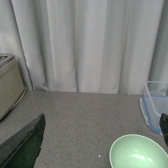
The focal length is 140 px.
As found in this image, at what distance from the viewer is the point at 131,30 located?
0.509m

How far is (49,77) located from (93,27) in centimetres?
29.1

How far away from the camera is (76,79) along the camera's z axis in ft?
2.069

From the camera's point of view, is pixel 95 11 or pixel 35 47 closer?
pixel 95 11

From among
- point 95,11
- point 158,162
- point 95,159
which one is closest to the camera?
point 158,162

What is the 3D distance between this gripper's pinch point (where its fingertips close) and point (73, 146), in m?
0.342

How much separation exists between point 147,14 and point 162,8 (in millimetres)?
48

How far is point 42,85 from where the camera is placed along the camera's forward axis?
646 millimetres

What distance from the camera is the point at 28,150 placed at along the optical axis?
7.8 centimetres

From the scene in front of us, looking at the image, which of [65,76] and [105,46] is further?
[65,76]

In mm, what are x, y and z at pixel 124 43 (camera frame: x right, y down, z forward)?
(157, -158, 536)

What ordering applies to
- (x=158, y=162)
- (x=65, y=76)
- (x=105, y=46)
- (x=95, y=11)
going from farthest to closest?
(x=65, y=76)
(x=105, y=46)
(x=95, y=11)
(x=158, y=162)

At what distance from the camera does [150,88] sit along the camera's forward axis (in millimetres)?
592

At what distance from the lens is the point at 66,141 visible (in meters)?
0.414

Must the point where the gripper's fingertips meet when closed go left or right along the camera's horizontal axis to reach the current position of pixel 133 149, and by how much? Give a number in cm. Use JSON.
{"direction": "right", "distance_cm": 12.2}

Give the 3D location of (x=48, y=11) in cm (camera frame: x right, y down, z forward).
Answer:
(-12.0, -24.7, 47.6)

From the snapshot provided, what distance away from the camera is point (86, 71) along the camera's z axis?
1.957 ft

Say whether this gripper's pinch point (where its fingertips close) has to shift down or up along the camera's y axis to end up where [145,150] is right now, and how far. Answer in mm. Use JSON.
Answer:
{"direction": "down", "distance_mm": 150}

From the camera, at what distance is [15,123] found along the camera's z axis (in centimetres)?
48.8

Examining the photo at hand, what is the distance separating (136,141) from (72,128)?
0.202 meters

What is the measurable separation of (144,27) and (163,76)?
23.3cm

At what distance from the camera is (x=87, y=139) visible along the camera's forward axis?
41.9cm

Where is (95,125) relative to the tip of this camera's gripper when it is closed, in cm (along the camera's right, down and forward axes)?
(3.0, 11.7, 36.6)

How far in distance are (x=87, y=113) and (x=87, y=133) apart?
0.096 metres

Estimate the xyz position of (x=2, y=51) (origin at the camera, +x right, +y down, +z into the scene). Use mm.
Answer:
(-349, -141, 604)

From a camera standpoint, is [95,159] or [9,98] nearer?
[95,159]

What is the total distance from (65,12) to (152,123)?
18.68 inches
